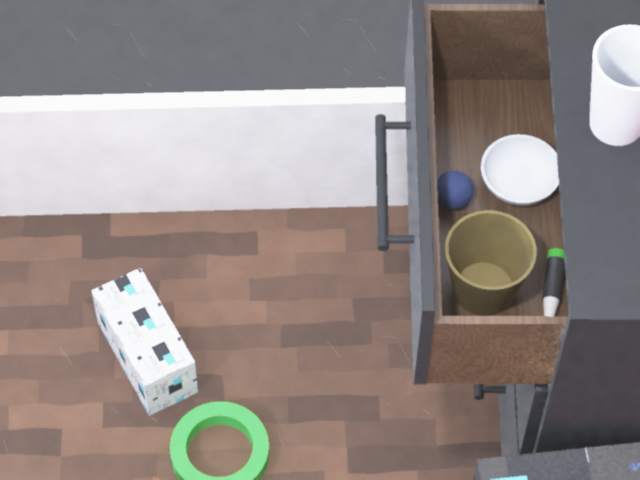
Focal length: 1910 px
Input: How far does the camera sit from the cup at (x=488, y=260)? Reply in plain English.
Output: The estimated depth of the cup at (x=488, y=260) from the camera is 1.89m.
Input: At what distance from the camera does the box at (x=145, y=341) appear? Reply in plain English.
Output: In this image, the depth of the box at (x=145, y=341) is roughly 2.15m.
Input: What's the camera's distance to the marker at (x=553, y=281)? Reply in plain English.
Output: The camera is separated from the marker at (x=553, y=281) by 1.87m.
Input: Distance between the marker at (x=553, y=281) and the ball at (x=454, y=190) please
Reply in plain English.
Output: A string stretched from the marker at (x=553, y=281) to the ball at (x=454, y=190) would measure 0.13m.
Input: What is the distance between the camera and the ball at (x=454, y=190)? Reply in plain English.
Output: The distance between the lens and the ball at (x=454, y=190) is 1.90m.
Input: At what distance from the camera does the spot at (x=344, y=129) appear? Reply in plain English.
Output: The estimated depth of the spot at (x=344, y=129) from the camera is 2.19m.
